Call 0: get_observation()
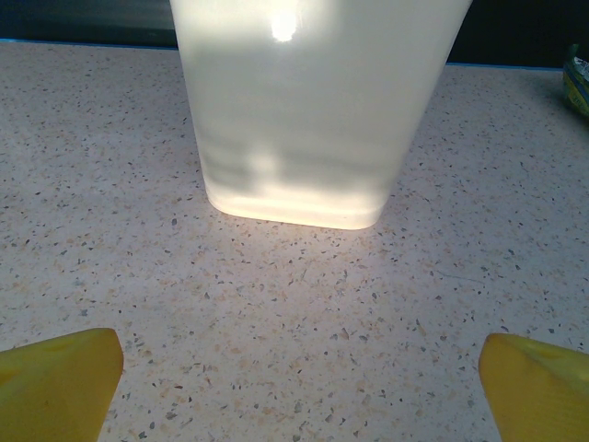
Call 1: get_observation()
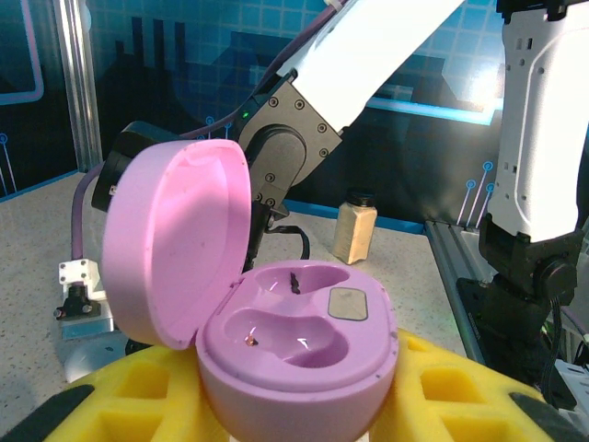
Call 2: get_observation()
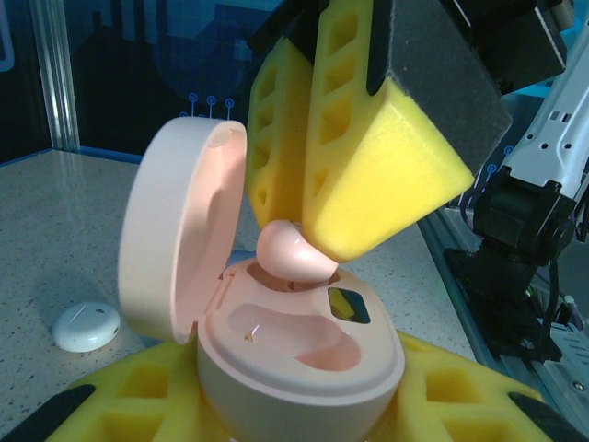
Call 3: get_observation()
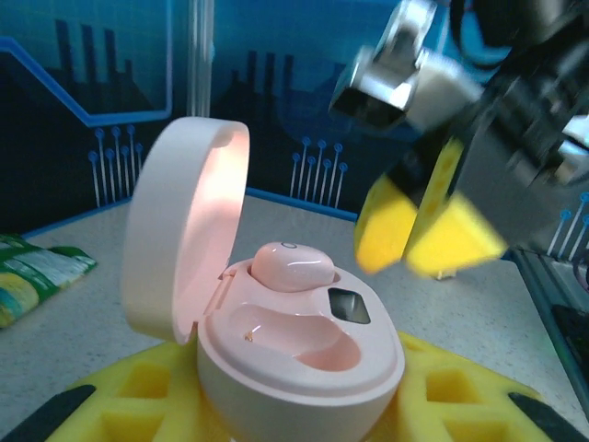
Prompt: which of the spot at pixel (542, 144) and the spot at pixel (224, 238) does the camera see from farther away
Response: the spot at pixel (542, 144)

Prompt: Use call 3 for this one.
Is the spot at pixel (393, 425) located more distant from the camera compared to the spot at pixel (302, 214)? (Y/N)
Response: N

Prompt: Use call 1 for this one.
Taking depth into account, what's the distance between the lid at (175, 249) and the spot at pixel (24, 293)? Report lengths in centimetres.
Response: 42.8 cm

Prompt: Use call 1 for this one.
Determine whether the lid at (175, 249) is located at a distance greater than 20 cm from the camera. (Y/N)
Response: N

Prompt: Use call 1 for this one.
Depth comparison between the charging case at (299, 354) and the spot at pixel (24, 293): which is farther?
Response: the spot at pixel (24, 293)

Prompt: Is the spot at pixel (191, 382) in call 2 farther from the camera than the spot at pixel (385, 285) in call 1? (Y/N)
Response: N

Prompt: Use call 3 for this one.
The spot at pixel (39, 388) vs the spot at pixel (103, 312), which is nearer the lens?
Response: the spot at pixel (39, 388)

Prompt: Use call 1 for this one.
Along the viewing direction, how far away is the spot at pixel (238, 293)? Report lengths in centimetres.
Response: 8.3 cm

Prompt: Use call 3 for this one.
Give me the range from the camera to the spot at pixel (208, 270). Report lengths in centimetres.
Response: 8.2 cm

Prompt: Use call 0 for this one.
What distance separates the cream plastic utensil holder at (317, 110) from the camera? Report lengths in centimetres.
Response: 16.6 cm

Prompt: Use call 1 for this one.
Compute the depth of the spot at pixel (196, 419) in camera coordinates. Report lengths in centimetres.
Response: 5.8 cm

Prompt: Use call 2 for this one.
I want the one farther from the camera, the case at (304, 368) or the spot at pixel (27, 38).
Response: the spot at pixel (27, 38)

